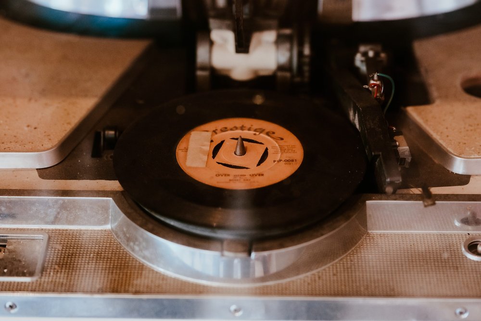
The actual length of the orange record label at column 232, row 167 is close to eighty-nine millimetres.
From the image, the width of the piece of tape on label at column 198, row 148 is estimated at fifteen millimetres.
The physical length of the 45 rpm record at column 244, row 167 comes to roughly one hundred seventy-four millimetres.
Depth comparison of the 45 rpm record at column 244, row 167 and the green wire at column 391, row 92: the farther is the green wire.
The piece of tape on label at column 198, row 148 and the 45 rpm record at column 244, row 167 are thirty-eight millimetres apart.
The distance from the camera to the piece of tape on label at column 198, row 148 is five hundred forty-two millimetres.
